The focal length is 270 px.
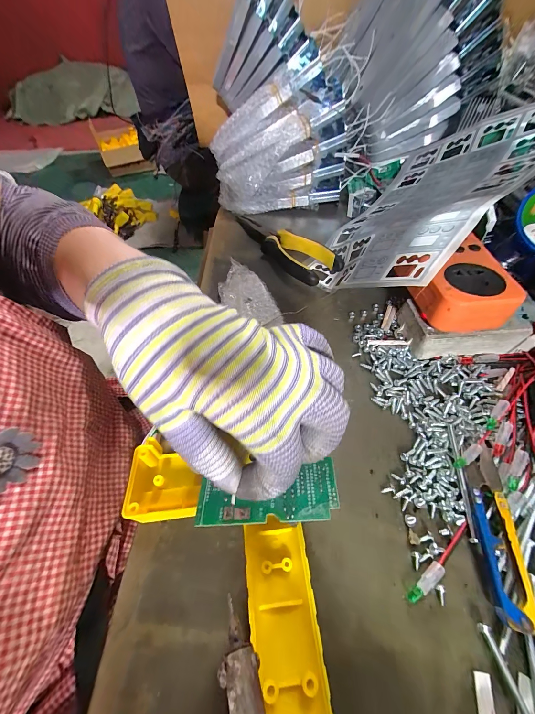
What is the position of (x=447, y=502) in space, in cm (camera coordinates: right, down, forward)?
(12.0, 9.7, 18.0)

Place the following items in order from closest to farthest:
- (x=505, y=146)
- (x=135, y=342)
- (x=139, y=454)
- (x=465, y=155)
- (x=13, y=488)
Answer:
(x=135, y=342) → (x=13, y=488) → (x=139, y=454) → (x=505, y=146) → (x=465, y=155)

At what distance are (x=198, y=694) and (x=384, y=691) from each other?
9.1 cm

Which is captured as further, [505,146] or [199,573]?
[505,146]

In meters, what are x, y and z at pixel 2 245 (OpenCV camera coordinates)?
(-0.207, -0.087, 0.212)

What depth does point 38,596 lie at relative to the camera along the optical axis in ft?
0.460

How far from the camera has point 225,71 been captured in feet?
1.638

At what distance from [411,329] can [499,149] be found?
8.87 inches

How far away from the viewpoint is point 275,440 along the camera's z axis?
0.401 ft

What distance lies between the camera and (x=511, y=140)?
278 millimetres

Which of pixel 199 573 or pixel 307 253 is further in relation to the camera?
pixel 307 253

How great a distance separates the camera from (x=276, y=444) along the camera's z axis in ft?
0.403

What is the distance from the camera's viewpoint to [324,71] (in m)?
0.365

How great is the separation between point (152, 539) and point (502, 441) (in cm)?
25.1

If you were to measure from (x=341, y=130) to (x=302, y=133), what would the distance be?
0.058m

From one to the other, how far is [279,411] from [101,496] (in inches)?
6.63

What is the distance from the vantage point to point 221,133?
400 millimetres

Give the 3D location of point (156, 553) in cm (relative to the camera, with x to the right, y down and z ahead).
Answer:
(-7.0, 12.4, 17.1)

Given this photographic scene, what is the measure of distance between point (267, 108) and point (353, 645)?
21.88 inches

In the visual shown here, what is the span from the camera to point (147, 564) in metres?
0.168

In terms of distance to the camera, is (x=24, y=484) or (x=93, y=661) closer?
(x=24, y=484)

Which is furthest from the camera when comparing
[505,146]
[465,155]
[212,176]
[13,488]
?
[212,176]

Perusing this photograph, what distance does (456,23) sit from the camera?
12.39 inches
